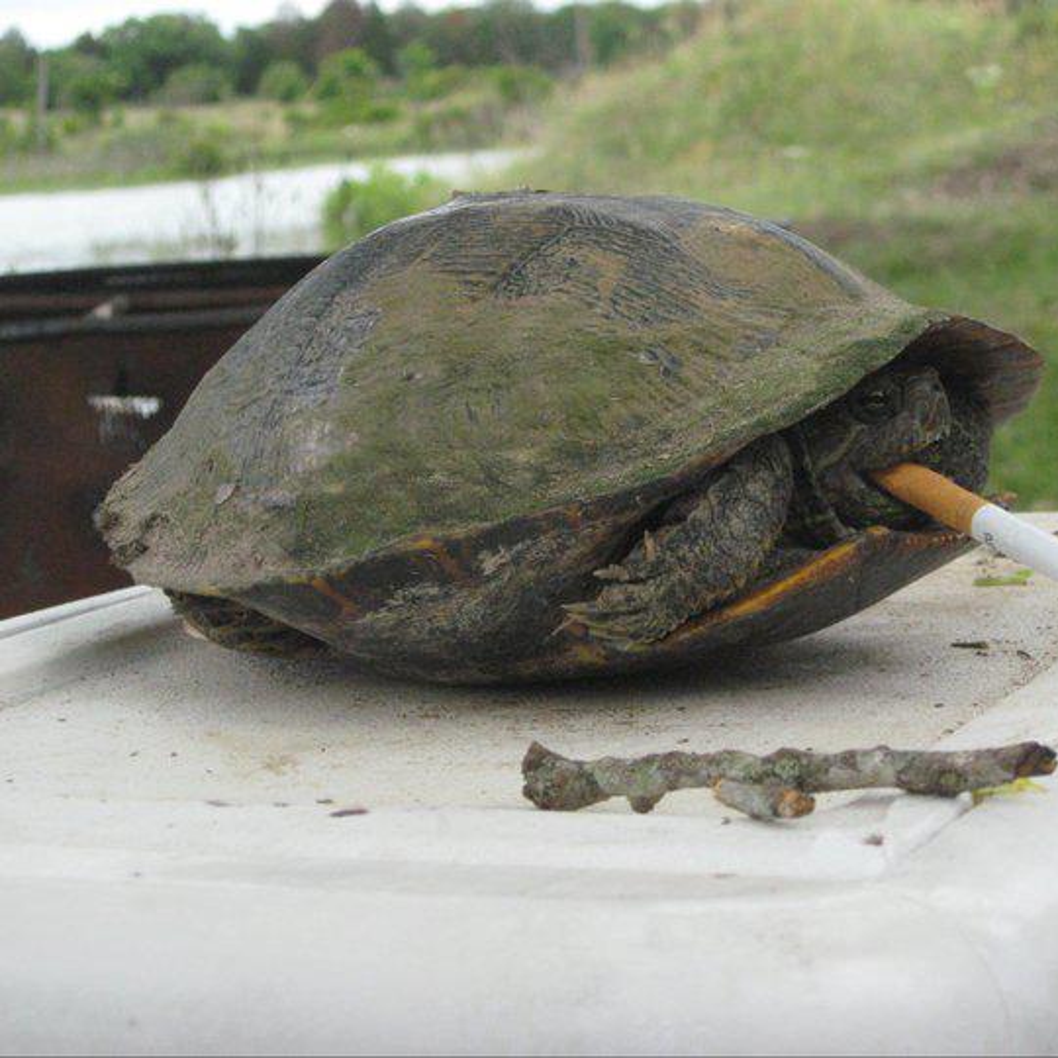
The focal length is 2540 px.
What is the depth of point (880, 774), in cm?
50.4
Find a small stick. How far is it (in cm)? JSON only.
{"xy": [774, 774], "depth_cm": 51.3}
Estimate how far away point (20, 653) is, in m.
0.713
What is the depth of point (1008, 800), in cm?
50.1
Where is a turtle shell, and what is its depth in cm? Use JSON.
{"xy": [506, 404], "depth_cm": 59.5}
